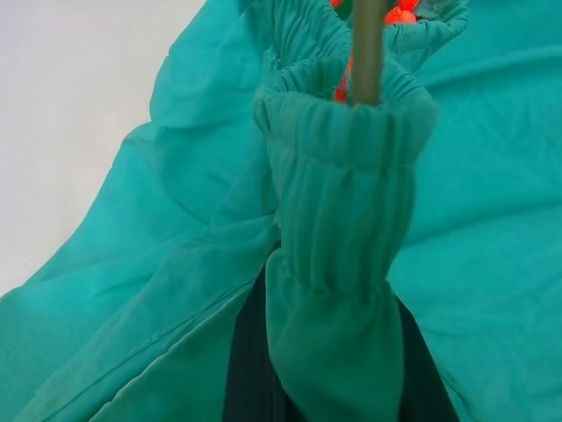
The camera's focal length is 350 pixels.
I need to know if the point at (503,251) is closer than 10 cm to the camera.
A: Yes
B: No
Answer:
B
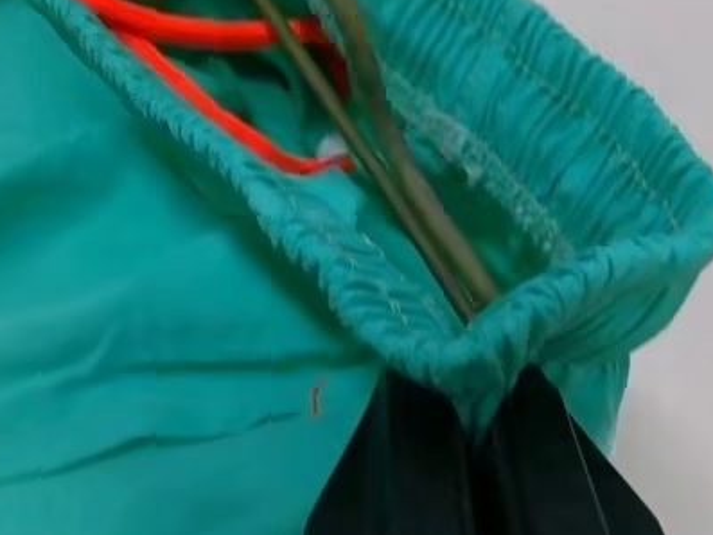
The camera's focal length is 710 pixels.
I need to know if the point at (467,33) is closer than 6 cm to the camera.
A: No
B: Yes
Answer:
A
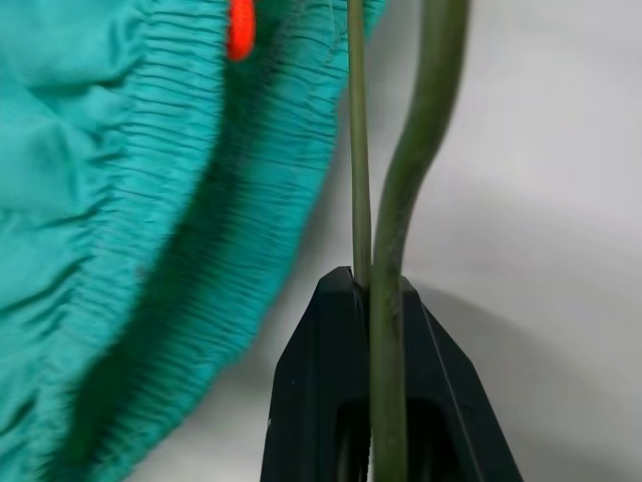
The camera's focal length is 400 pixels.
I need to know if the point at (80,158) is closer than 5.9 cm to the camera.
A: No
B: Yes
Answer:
A
